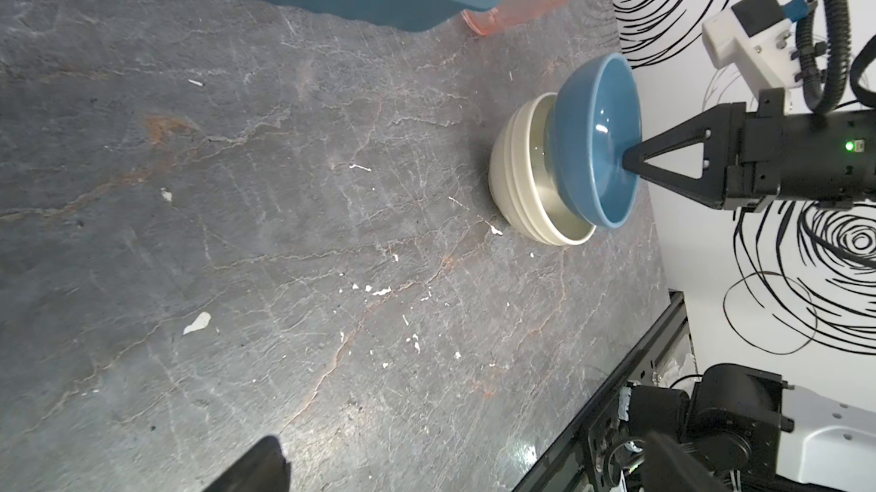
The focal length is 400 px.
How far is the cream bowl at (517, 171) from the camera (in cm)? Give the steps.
True span: about 9.7 cm
Opposite edges: (514, 113), (553, 245)
Apparent span = sqrt((553 - 514)^2 + (245 - 113)^2) = 138 px
Distance from the camera = focal length * true span / apparent span = 400 * 9.7 / 138 = 28.1 cm
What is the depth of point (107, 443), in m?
0.15
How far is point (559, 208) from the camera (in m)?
0.30
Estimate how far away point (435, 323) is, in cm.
28.0
